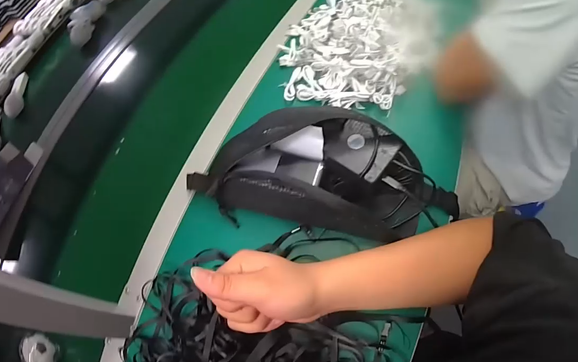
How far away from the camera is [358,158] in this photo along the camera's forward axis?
1.250ft

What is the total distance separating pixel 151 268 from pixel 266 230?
6.86 inches

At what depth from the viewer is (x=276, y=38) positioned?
1.893 feet

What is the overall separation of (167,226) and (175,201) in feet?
0.120

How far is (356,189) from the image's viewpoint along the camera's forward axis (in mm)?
409

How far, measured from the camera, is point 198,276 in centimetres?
25.4

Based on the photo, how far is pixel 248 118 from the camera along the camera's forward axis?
19.71 inches

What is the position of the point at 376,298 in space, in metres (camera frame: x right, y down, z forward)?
(0.081, 0.113, 0.290)

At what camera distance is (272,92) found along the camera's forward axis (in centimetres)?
52.0

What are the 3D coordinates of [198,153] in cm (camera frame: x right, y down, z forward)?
(-13.8, -4.2, 48.4)

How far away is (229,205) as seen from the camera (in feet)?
1.391

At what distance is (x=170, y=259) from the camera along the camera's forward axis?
1.358ft

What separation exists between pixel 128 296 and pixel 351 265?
32.1 centimetres

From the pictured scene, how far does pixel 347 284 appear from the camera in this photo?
11.14 inches

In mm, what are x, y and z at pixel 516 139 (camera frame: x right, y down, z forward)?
(415, -78, 490)
